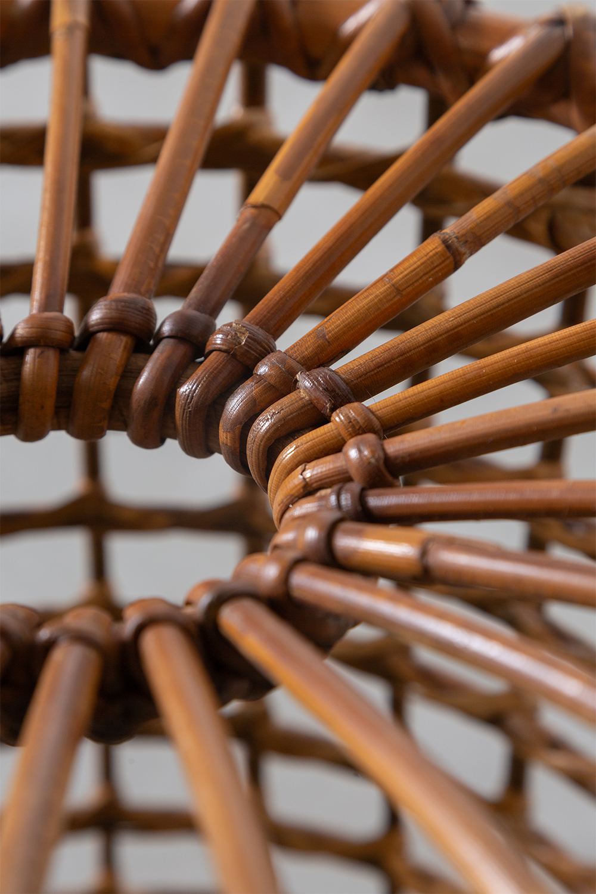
Question: Can you estimate how wide the bent rattan rod located at (x=354, y=234) actually is?
Answer: 0.7 centimeters

Question: depth from camera for the woven joint located at (x=119, y=318)
Answer: 27.7 centimeters

